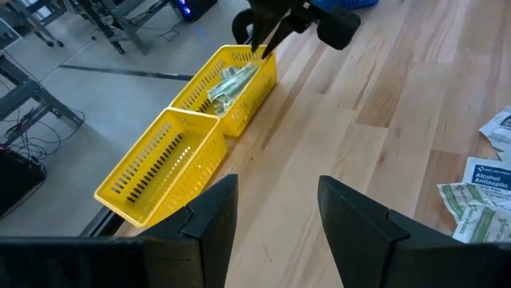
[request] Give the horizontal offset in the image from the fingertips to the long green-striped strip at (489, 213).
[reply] Right: 17.1 centimetres
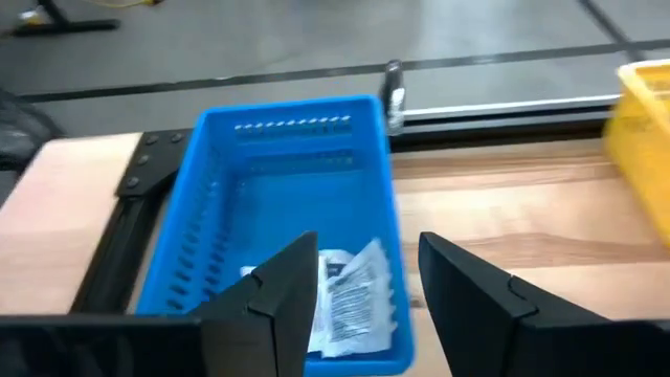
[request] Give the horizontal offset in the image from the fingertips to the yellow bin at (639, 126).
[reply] Right: 16.5 centimetres
